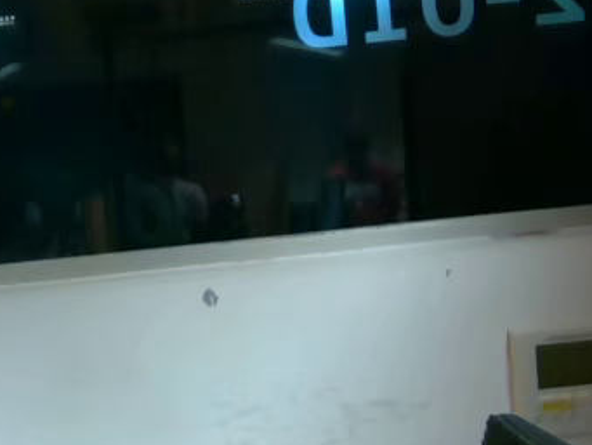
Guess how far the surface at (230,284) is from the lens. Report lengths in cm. 65.9 centimetres
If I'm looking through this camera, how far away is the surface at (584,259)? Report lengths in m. 0.707 metres
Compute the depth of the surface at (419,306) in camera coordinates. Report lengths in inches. 27.1 inches
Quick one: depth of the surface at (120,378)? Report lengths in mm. 643 millimetres
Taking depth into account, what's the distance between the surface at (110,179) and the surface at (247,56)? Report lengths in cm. 22.7 centimetres
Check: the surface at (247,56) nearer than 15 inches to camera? nope
